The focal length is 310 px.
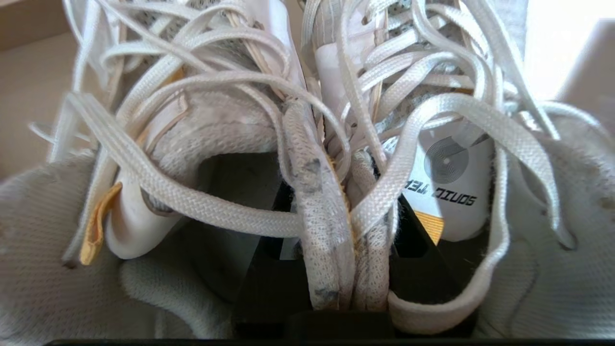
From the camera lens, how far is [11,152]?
41.6cm

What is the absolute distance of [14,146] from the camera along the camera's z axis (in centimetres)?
41.4

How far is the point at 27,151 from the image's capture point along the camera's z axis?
0.42m

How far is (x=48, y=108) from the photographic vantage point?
1.321 ft

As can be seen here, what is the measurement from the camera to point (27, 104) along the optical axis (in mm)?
398
